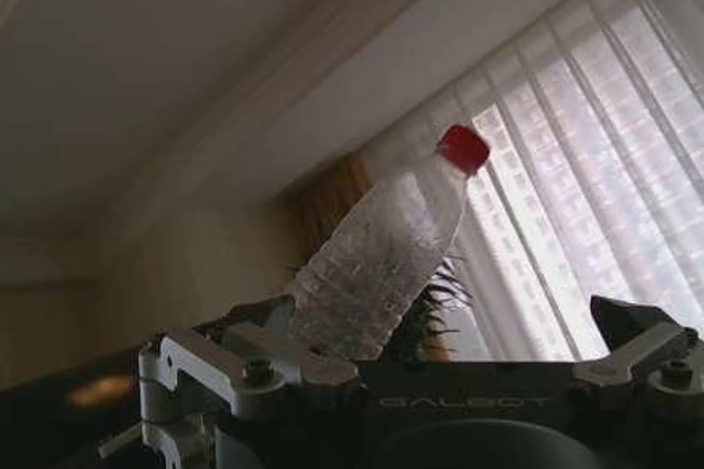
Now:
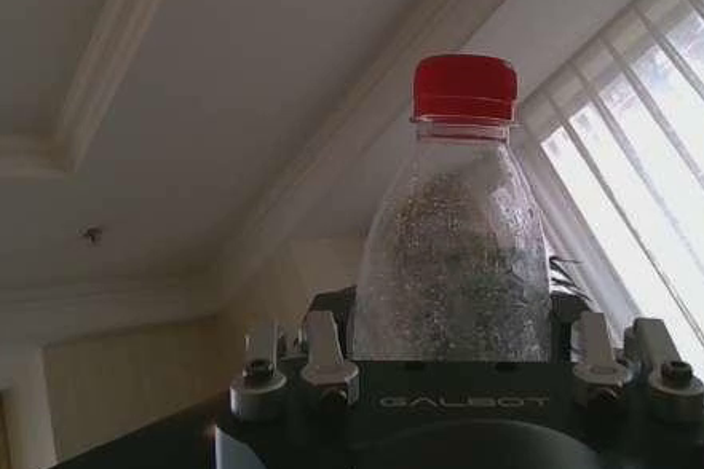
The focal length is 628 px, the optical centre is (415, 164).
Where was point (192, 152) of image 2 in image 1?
[79, 107]
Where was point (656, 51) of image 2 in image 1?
[561, 65]
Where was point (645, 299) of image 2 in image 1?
[522, 296]
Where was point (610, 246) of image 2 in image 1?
[496, 244]
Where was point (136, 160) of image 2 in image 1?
[14, 108]
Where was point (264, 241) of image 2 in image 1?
[150, 207]
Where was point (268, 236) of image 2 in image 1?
[155, 202]
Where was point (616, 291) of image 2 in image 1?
[497, 288]
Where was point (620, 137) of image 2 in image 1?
[517, 142]
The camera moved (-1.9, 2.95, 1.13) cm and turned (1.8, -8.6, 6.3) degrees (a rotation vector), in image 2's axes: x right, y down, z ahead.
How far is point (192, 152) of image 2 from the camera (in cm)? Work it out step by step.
In image 1: (79, 107)
Lens distortion: small
Corrected for the turn = (79, 107) rotated by (-1.8, 8.6, -6.3) degrees = (189, 160)
Parallax in y = 160 - 152 = 8 px, too small to triangulate
Depth: about 251.6 cm
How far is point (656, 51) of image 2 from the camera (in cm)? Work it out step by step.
In image 1: (561, 65)
Lens distortion: small
Corrected for the turn = (561, 65) rotated by (-1.8, 8.6, -6.3) degrees = (652, 60)
Parallax in y = 60 - 51 = 9 px, too small to triangulate
Depth: about 266.8 cm
